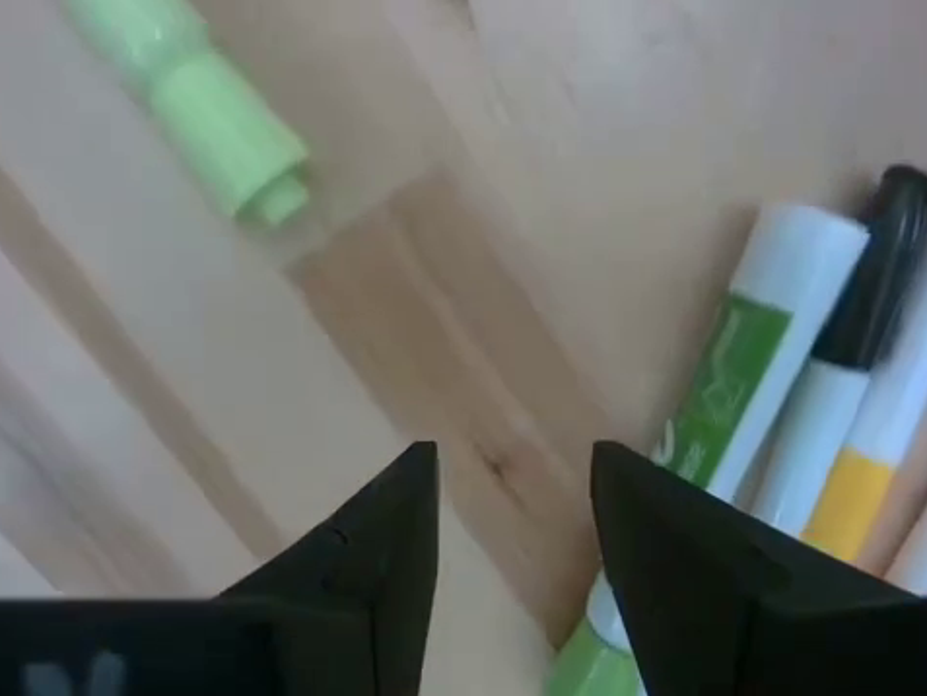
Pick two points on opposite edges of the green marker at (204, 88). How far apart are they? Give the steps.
Actual span ≈ 1.6 cm
Opposite edges: (160, 123), (234, 66)
Span in pixels = √((234 - 160)² + (123 - 66)²) = 93 px
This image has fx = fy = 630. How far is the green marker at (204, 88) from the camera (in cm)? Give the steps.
Distance = focal length · actual span / span in pixels = 630 · 1.6 / 93 = 10.8 cm
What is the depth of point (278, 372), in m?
0.130
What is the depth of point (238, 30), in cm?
11.4
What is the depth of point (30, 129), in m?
0.118
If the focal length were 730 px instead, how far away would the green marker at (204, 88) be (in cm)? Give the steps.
Distance = focal length · actual span / span in pixels = 730 · 1.6 / 93 = 12.6 cm
